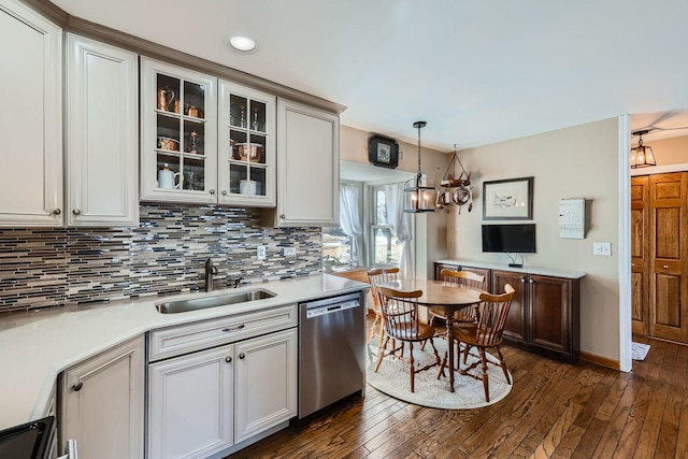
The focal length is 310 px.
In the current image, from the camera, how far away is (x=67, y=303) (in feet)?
6.01

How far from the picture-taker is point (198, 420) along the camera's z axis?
1725 millimetres

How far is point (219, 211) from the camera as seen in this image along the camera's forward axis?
7.86ft

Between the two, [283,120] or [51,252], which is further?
[283,120]

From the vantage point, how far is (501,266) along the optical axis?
12.1 ft

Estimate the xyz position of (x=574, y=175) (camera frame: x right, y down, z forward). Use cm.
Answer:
(248, -58, 332)

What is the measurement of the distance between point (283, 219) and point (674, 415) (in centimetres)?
327

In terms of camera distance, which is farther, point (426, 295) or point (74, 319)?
point (426, 295)

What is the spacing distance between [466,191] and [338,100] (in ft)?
7.02

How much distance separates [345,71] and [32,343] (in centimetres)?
224

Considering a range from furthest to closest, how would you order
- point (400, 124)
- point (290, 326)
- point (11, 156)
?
point (400, 124)
point (290, 326)
point (11, 156)

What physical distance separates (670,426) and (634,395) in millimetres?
428

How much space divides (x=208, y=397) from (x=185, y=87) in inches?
75.6

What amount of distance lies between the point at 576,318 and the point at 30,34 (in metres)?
4.57

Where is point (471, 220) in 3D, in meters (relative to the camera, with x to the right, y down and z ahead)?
(1.74, -0.12, 4.21)

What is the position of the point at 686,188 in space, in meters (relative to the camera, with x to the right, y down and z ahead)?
(3.87, -0.46, 3.49)

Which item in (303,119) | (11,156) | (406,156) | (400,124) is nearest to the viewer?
(11,156)

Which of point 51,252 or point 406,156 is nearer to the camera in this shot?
point 51,252

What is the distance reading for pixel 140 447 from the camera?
1.53 meters

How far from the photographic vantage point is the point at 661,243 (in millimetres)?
3689

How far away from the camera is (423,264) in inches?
167

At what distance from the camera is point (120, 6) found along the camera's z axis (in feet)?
5.01

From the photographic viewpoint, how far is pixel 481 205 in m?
4.09
